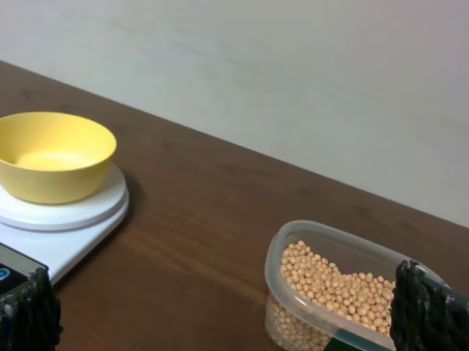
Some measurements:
> Is the gap between the fingertips and the pale yellow bowl at (50, 149) smaller than 20 cm? Write 1 for yes and 0 for no.
0
